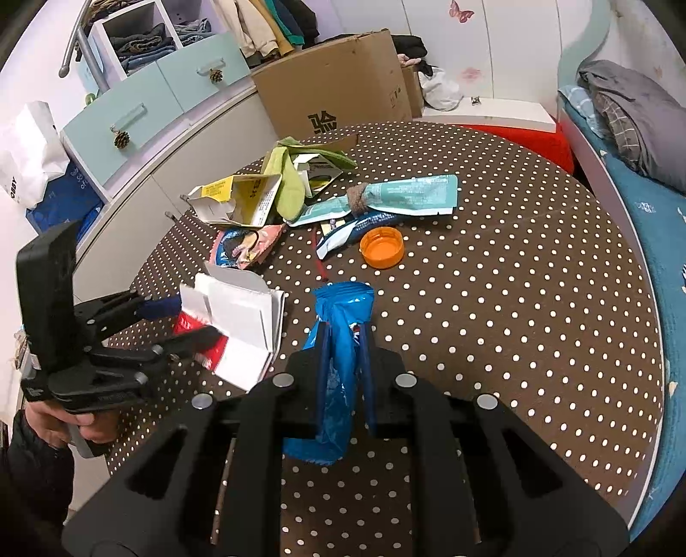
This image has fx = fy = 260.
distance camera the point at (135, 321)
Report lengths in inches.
Estimated at 6.6 inches.
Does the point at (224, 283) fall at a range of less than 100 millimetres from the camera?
No
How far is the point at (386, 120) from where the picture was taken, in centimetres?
74.4 centimetres.
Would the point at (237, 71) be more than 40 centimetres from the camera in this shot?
Yes
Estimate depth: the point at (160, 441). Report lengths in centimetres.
Roughly 4.5 centimetres from the viewpoint.
